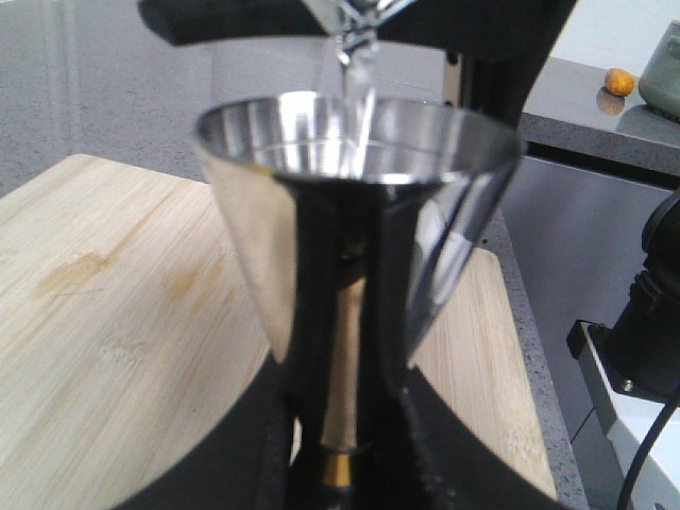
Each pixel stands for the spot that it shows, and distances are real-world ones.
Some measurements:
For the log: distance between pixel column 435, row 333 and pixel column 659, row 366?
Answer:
25.3 centimetres
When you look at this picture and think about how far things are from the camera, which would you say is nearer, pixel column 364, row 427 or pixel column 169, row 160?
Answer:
pixel column 364, row 427
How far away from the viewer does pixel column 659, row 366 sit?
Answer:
40.4 centimetres
